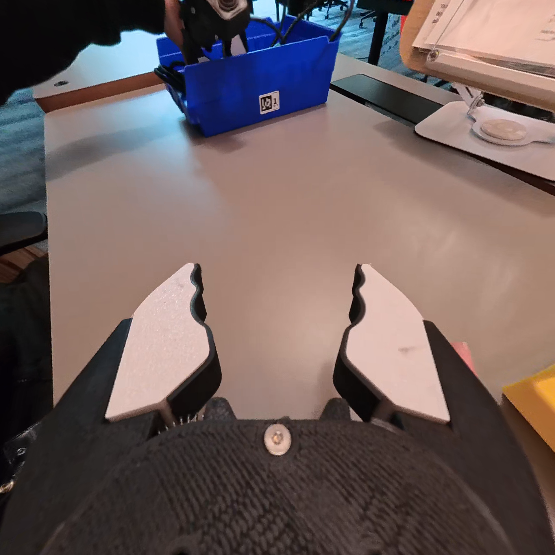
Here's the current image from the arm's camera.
the bin near x=258, y=81 observed depth: 39 cm
the surface at x=517, y=392 depth: 15 cm
the bare grey bench near x=270, y=195 or the surface at x=130, y=382 in front: the surface at x=130, y=382
Euclidean distance the bare grey bench near x=270, y=195 to the surface at x=130, y=382: 30 cm
